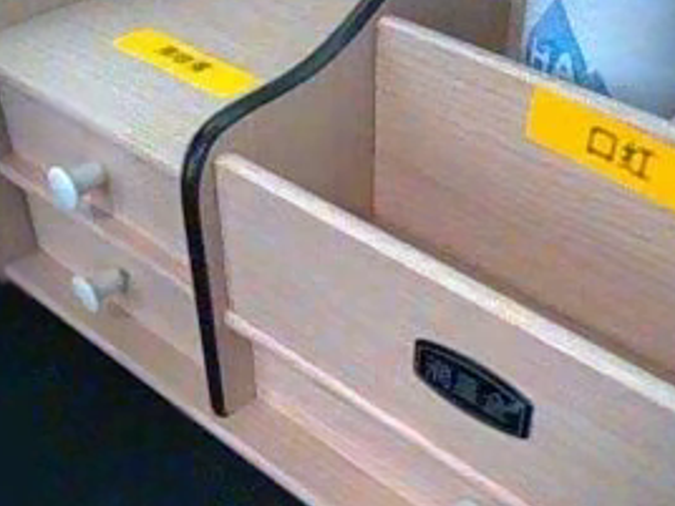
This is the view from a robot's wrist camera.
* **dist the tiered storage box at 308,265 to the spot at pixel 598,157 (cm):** 7
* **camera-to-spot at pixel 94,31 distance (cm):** 30
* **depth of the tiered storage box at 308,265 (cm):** 23
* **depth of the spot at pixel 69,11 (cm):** 31
